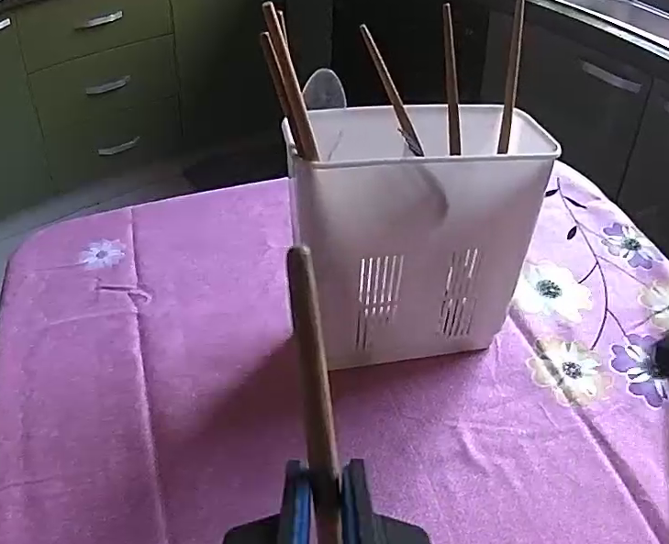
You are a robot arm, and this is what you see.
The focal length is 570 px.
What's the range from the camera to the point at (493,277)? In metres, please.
roughly 0.33m
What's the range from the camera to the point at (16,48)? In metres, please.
roughly 1.36m
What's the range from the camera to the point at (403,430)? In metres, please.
roughly 0.33m
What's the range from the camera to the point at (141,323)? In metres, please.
roughly 0.40m
